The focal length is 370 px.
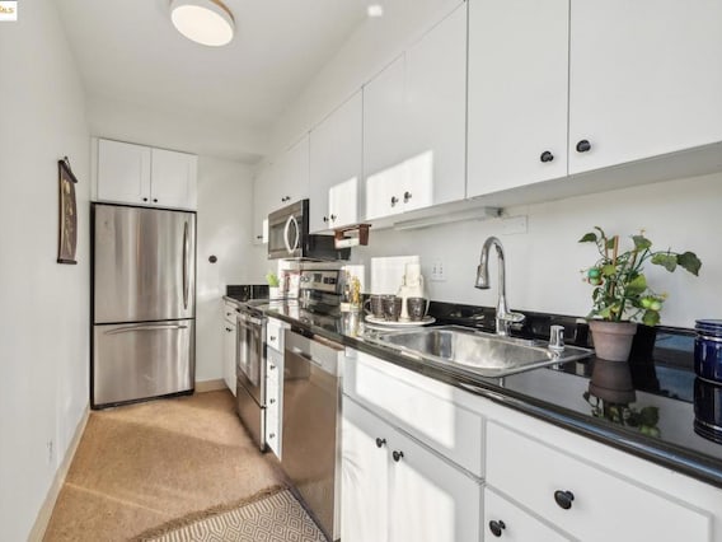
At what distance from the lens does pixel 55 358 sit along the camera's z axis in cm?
193

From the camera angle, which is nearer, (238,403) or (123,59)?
(123,59)

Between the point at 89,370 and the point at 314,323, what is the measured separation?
252 cm

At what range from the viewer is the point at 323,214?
2404mm

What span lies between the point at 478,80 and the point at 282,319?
1.47 meters

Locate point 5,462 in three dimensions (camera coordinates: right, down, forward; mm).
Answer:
(-1165, 628, 1213)

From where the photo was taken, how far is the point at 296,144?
291cm

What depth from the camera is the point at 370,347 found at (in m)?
1.31

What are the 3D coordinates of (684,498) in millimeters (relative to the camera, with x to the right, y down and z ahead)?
(502, 352, 574)

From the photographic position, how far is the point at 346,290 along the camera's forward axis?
245 cm

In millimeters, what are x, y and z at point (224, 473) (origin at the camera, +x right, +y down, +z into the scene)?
(-795, 1180, 2153)

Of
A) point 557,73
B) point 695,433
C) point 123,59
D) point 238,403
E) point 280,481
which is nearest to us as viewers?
point 695,433

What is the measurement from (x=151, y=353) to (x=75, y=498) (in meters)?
1.56

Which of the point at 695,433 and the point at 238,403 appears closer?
the point at 695,433

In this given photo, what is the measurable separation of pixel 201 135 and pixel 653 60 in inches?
138

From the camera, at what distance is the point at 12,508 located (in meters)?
1.29

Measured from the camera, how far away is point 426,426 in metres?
1.07

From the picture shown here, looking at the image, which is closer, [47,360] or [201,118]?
[47,360]

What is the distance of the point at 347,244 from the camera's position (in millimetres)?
2381

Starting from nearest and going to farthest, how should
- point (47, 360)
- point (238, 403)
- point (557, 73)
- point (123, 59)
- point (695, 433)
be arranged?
point (695, 433) < point (557, 73) < point (47, 360) < point (123, 59) < point (238, 403)

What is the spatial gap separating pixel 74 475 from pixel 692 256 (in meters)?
3.05

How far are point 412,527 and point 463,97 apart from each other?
4.77 ft

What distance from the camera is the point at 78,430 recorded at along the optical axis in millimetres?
2546
